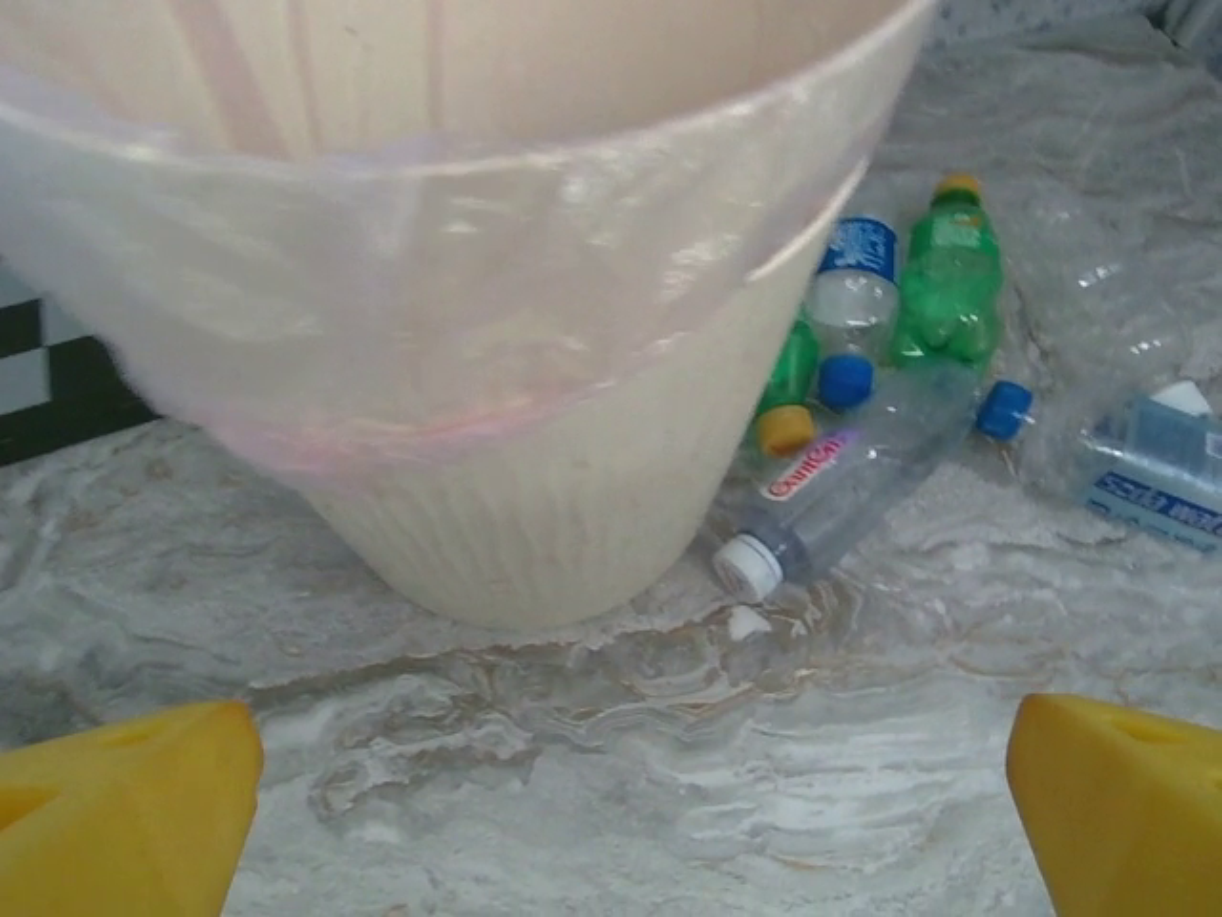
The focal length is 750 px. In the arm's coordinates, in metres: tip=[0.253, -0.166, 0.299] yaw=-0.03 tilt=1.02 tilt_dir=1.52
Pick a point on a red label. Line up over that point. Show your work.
Red label: pixel (829, 447)
Spot straight below the gripper: (600, 885)
Gap right in the image ≈ 0.112 m
Gap up in the image ≈ 0.195 m
Image right, in the arm's axes = (cos(yaw), sin(yaw)) = (cos(-0.03), sin(-0.03)) = (1.000, -0.030)
Image up, in the arm's axes = (-sin(yaw), cos(yaw)) = (0.030, 1.000)
Move = gap right × image right + gap up × image up = 0.112 × (1.000, -0.030) + 0.195 × (0.030, 1.000) = (0.118, 0.192) m
New position = tip + move = (0.253, -0.166) + (0.118, 0.192) = (0.371, 0.026) m
Distance to move = √(0.118² + 0.192²) = 0.225 m
Already lined up (within 0.02 m)? 0.225 ≥ 0.02, so no
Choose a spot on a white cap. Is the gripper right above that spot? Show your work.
White cap: pixel (749, 572)
Spot straight below the gripper: (600, 885)
Gap right in the image ≈ 0.067 m
Gap up in the image ≈ 0.131 m
Image right, in the arm's axes = (cos(yaw), sin(yaw)) = (cos(-0.03), sin(-0.03)) = (1.000, -0.030)
Image up, in the arm's axes = (-sin(yaw), cos(yaw)) = (0.030, 1.000)
Move = gap right × image right + gap up × image up = 0.067 × (1.000, -0.030) + 0.131 × (0.030, 1.000) = (0.071, 0.129) m
New position = tip + move = (0.253, -0.166) + (0.071, 0.129) = (0.324, -0.037) m
Distance to move = √(0.071² + 0.129²) = 0.147 m
Lined up (within 0.02 m)? 0.147 ≥ 0.02, so no
